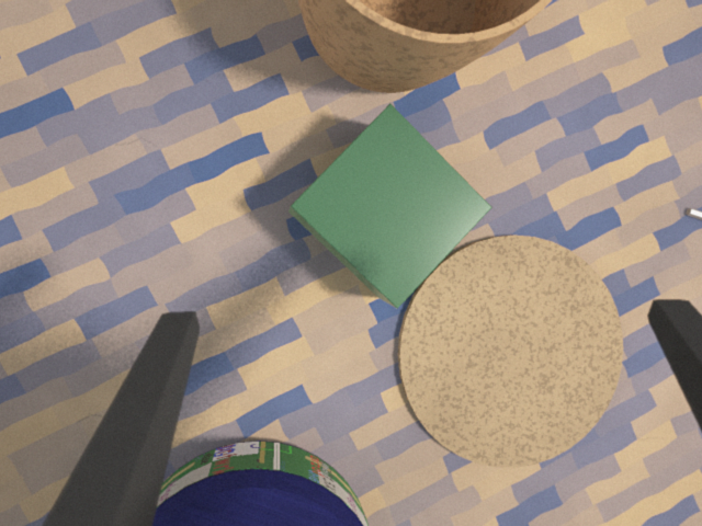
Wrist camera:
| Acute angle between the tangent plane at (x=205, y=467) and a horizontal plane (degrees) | 90 degrees |
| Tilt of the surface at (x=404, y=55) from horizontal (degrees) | 88 degrees |
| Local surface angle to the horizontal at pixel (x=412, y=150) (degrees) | 0 degrees |
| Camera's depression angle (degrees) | 83 degrees |
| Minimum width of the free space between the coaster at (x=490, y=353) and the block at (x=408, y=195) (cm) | 0.8cm |
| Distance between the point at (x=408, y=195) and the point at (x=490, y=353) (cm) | 7.6cm |
